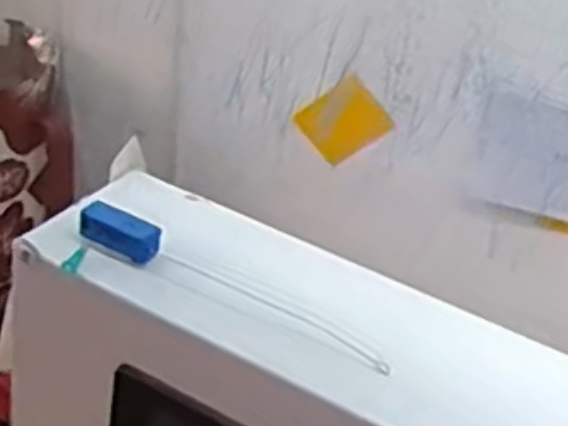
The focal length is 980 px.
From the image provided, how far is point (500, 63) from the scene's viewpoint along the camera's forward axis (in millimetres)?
697

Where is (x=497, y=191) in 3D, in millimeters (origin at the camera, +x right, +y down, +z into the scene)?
(157, -15, 734)

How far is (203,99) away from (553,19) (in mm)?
324

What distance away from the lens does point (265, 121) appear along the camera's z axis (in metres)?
0.839

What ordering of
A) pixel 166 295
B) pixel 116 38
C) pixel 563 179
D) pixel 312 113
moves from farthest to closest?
pixel 116 38
pixel 312 113
pixel 563 179
pixel 166 295

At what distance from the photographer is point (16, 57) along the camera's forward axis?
0.928 metres

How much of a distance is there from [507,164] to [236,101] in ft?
0.813

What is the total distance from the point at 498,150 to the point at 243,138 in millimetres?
234

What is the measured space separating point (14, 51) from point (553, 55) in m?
0.509

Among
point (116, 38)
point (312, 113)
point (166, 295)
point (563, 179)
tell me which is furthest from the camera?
point (116, 38)

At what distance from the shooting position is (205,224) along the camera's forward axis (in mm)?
493

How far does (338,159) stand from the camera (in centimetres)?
79.7

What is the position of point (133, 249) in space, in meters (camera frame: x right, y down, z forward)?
(-0.072, 0.018, 0.463)

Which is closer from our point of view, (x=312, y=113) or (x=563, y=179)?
(x=563, y=179)

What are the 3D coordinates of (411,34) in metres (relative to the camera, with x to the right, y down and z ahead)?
(0.092, -0.129, 0.721)

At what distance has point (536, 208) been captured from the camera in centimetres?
71.4

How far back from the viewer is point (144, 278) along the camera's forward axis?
1.510ft

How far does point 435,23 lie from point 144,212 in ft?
1.039

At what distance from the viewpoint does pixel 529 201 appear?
71.7 centimetres

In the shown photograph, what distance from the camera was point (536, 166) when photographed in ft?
2.331

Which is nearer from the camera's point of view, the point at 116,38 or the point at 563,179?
the point at 563,179

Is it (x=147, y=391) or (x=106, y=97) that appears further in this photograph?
(x=106, y=97)

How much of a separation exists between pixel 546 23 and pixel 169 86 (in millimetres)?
348
